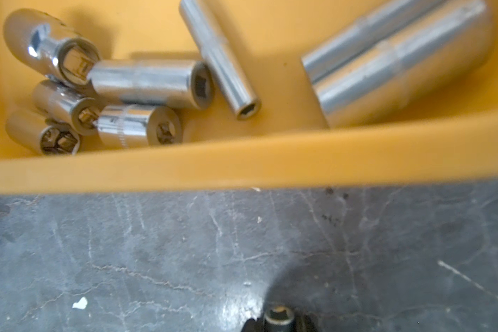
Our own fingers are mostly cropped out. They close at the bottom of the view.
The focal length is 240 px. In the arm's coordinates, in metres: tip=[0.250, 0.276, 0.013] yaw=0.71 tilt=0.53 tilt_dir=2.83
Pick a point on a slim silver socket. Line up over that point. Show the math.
Slim silver socket: at (277, 328)
Where the gripper would land: (279, 329)
Offset right in the picture: about 0.002 m
Offset up in the picture: about 0.006 m
Picture right, in the arm's axes = (cos(yaw), sin(yaw)) = (cos(0.71), sin(0.71)) = (0.758, 0.652)
Picture up, in the arm's axes = (-sin(yaw), cos(yaw)) = (-0.652, 0.758)
Move = offset right * picture right + offset up * picture up = 0.002 * (0.758, 0.652) + 0.006 * (-0.652, 0.758) = (-0.002, 0.006) m
Goal = tip + move = (0.250, 0.276) + (-0.002, 0.006) = (0.248, 0.282) m
Distance to move = sqrt((-0.002)^2 + 0.006^2) = 0.006 m
Already lined up (within 0.02 m)? 0.006 < 0.02, so yes
